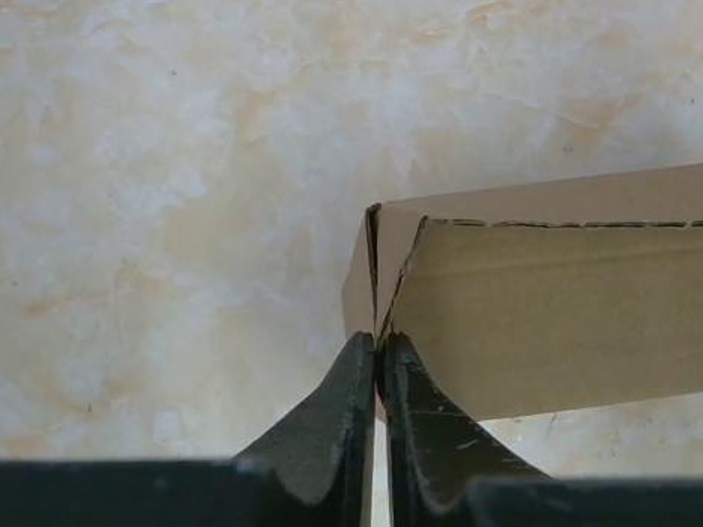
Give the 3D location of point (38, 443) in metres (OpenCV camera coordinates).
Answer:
(-0.160, 0.092, 0.337)

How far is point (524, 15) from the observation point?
38.9 centimetres

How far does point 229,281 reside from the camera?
0.355m

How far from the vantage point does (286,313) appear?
354 millimetres

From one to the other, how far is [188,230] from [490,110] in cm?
18.6

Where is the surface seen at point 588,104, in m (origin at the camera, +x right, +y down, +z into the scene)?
(0.141, -0.095, 0.381)

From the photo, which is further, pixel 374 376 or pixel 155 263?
pixel 155 263

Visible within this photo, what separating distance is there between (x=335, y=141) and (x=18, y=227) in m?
0.178

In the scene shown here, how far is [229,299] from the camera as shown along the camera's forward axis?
0.354 m

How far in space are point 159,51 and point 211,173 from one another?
0.256ft

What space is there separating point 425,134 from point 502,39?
0.254 ft

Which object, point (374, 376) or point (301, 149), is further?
point (301, 149)

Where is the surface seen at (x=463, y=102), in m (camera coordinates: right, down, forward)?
(0.066, -0.094, 0.378)

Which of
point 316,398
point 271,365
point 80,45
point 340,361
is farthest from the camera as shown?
point 80,45

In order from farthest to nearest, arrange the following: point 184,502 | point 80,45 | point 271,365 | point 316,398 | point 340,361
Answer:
point 80,45
point 271,365
point 340,361
point 316,398
point 184,502

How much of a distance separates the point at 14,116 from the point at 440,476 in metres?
0.368

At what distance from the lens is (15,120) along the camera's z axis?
1.196ft

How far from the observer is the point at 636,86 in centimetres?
38.5

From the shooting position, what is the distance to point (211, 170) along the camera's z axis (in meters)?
0.365

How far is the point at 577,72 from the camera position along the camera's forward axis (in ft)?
1.261

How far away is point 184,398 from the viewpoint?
1.129 feet

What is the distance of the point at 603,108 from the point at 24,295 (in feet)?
1.124
